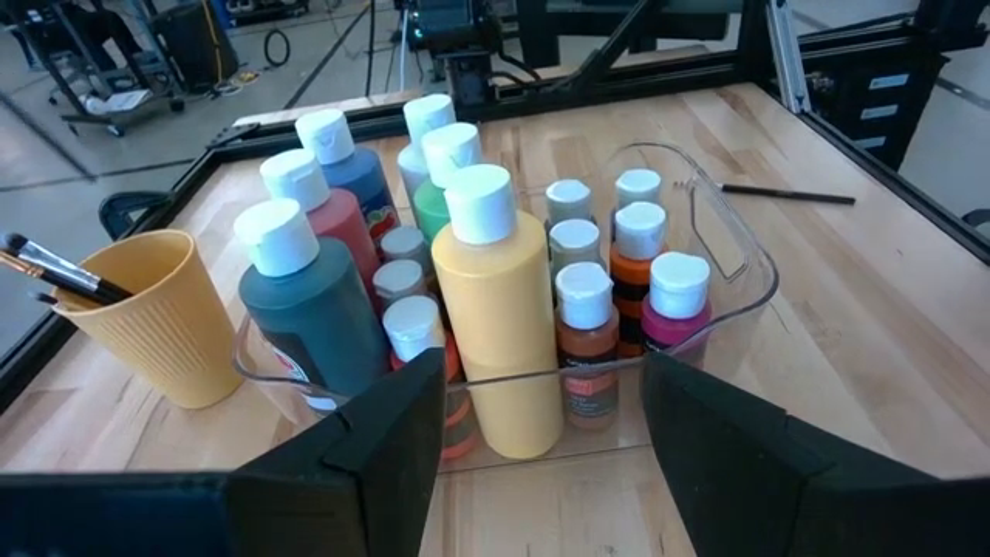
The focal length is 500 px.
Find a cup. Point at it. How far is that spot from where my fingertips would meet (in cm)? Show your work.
Where the fingertips would meet: at (545, 370), depth ~ 11.0 cm
Cup: at (163, 330), depth ~ 30.2 cm
Forward = object depth - fingertip depth = 30.2 - 11.0 = 19.2 cm
Right of the fingertips ~ -21.4 cm
Down from the fingertips ~ 1.0 cm
Distance = sqrt(forward**2 + right**2 + down**2) = sqrt(19.2**2 + (-21.4)**2 + 1.0**2) = 28.8 cm
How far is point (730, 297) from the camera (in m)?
0.262
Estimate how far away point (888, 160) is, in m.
0.724
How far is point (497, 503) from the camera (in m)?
0.268
